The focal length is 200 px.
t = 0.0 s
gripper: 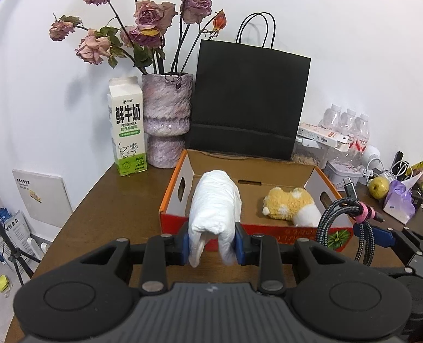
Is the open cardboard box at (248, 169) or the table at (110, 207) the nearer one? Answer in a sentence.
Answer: The table is nearer the lens.
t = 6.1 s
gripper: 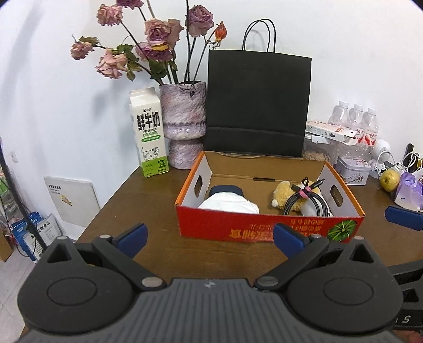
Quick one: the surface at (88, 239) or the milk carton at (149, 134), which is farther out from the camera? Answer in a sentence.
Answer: I'd go with the milk carton at (149, 134).
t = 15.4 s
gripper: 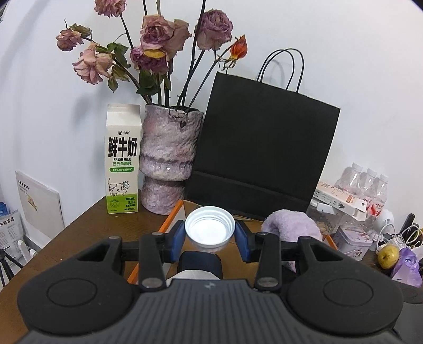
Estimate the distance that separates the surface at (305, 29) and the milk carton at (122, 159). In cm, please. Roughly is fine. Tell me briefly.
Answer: roughly 53 centimetres
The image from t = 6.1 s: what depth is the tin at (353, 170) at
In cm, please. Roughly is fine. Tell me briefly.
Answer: Roughly 45 centimetres from the viewpoint.
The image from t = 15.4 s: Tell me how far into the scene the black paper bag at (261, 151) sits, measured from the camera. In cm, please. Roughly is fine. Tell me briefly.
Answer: Close to 36 centimetres.
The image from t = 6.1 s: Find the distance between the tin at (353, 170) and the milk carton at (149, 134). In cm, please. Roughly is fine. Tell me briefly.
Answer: Best guess: 56 centimetres.
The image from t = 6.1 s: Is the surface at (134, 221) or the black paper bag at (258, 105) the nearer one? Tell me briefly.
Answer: The surface at (134, 221), it seems.
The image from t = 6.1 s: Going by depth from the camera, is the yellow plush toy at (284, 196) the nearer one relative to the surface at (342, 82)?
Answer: yes
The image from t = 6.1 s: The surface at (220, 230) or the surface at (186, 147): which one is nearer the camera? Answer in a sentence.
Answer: The surface at (220, 230) is nearer.
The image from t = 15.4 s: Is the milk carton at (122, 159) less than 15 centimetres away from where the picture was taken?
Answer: no
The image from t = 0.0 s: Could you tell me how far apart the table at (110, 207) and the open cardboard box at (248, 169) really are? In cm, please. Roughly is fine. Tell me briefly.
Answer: approx 32 centimetres
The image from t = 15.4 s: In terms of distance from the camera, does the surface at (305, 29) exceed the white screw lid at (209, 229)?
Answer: yes
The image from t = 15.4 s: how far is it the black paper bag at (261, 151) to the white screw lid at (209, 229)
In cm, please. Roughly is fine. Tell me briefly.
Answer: Straight line: 25 centimetres.
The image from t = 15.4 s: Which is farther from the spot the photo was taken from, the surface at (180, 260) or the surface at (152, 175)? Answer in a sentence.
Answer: That's the surface at (152, 175).
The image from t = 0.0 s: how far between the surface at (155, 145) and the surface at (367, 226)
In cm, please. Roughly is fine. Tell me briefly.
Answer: About 47 centimetres.
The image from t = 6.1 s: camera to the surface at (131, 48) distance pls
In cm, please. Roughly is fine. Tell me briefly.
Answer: 40 centimetres or so.
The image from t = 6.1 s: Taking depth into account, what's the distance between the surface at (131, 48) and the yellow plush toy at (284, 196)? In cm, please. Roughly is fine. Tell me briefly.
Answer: 51 centimetres
